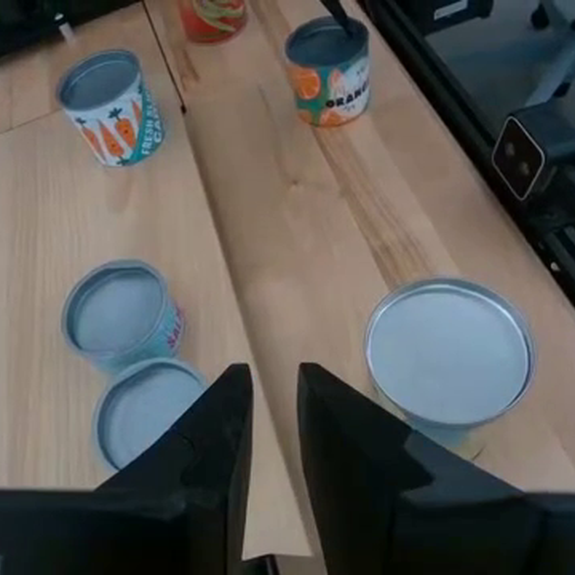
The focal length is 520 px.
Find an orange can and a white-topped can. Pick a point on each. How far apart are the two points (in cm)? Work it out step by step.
Orange can: at (328, 67), depth ~ 38.2 cm
White-topped can: at (448, 352), depth ~ 22.2 cm
Difference in the image plane ~ 19.3 cm
Depth difference = 38.2 - 22.2 = 16.0 cm
Straight-line distance = sqrt(difference in the image plane**2 + depth difference**2) = sqrt(19.3**2 + 16.0**2) = 25.1 cm
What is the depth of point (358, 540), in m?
0.070
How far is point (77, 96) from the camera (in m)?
0.371
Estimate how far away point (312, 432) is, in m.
0.091
